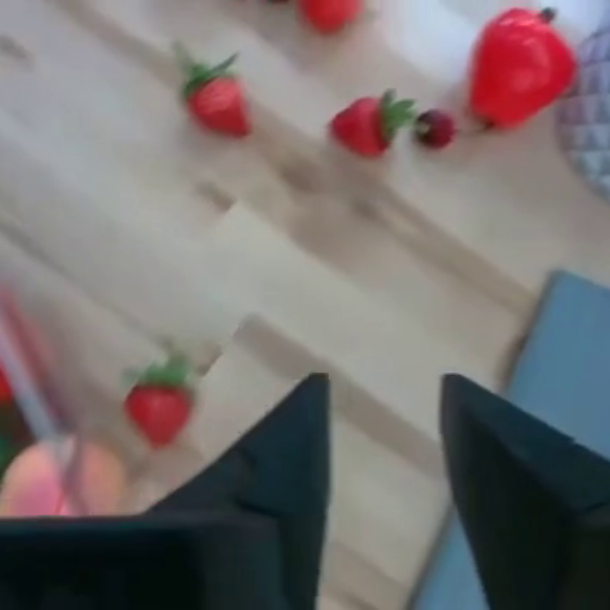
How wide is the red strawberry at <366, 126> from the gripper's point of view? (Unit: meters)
About 0.037 m

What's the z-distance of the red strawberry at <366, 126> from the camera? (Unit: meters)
About 0.299 m

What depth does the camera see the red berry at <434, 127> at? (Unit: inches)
About 12.5 in

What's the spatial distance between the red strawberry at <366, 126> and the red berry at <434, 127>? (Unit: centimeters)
About 4.4 cm

